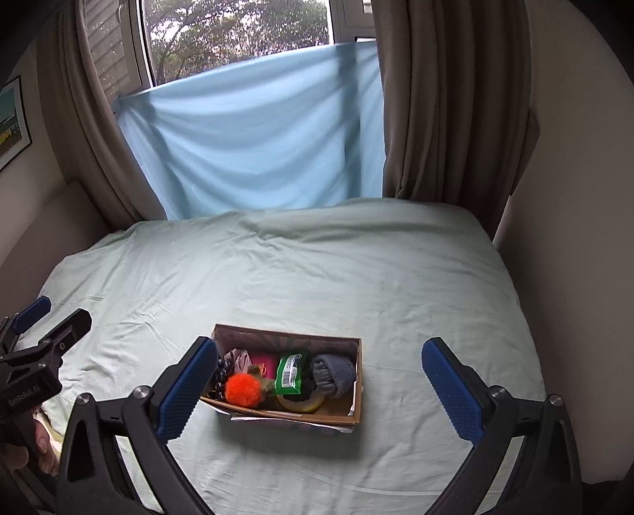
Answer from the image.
**What's the camera depth reading for the spot at pixel (228, 237), in mm?**
about 839 mm

**Estimate the distance from the camera to the spot at pixel (410, 245). Give it in mm.**
about 711 mm

**Which of the spot at pixel (324, 233) and the spot at pixel (165, 165) is at the greater distance from the camera?**
the spot at pixel (165, 165)

**How far into the scene is the spot at pixel (277, 154), counting from the camera, in mm?**
about 959 mm

**The spot at pixel (177, 217) — depth, in mm?**
about 1226 mm

